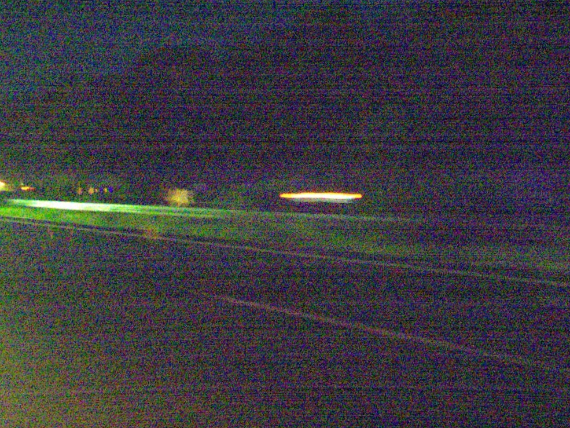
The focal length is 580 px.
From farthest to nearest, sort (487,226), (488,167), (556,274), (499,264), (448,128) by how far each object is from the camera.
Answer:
(448,128)
(488,167)
(487,226)
(499,264)
(556,274)

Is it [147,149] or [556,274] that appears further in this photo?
[147,149]

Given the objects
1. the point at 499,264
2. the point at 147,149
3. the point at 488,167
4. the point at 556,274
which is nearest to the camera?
the point at 556,274

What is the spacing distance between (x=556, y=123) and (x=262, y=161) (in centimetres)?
2751

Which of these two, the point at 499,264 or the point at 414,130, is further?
the point at 414,130

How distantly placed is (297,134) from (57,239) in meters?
33.9

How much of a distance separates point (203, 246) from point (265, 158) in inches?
1516

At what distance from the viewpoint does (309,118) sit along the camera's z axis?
4691 centimetres

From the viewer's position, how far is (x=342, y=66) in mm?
49899

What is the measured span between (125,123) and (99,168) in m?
7.82

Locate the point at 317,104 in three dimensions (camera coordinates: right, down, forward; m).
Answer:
(2.74, -8.94, 48.08)

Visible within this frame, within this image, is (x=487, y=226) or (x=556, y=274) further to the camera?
(x=487, y=226)

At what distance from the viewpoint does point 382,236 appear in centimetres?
1242

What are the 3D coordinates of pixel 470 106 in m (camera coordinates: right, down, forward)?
(12.78, -7.17, 38.30)

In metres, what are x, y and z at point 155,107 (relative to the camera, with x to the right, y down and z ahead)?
(-15.33, -12.40, 70.11)

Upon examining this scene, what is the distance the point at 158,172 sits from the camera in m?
66.2

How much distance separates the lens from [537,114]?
1335 inches

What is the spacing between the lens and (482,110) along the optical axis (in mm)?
36185

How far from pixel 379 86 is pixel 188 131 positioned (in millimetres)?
24016

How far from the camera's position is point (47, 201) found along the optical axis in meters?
28.5

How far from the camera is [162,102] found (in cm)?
7146

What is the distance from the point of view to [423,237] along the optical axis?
1195 centimetres

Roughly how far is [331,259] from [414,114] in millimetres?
30676
